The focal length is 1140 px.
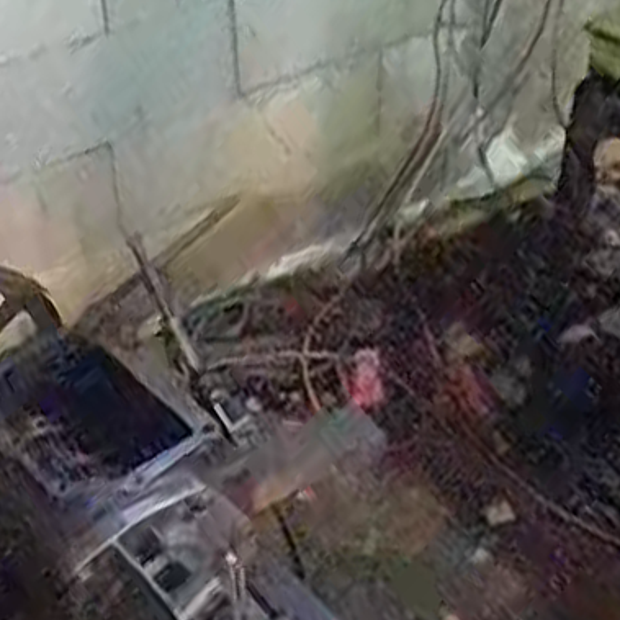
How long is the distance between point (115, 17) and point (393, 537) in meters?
0.906

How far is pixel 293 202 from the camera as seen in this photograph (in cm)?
212.1

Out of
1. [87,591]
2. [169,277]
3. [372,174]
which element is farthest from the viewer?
[372,174]

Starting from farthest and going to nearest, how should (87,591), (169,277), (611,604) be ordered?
(169,277) → (611,604) → (87,591)

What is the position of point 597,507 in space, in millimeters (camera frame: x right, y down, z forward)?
(423, 291, 1745)

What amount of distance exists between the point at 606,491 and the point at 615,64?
62.8 cm

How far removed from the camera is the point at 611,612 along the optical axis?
1.685m

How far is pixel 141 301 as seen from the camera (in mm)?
1916

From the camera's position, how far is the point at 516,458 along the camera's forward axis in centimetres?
181.1

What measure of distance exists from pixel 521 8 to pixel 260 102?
23.47 inches

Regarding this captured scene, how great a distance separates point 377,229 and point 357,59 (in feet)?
1.122

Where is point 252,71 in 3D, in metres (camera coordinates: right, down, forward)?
(-0.096, -0.404, 1.907)

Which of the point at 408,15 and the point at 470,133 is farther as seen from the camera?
the point at 470,133

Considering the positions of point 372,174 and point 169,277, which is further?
point 372,174

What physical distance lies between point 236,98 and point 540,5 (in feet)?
2.276

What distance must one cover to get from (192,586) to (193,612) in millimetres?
17

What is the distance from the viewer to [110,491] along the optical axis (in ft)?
2.718

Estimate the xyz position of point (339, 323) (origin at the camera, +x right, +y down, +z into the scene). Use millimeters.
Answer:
(53, 23, 2087)

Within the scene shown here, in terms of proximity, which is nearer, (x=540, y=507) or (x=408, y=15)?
(x=540, y=507)

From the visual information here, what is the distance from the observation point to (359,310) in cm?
211.4

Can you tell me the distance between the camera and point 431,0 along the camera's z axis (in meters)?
2.091

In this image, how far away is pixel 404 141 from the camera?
7.282 feet

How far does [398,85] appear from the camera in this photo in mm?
2150
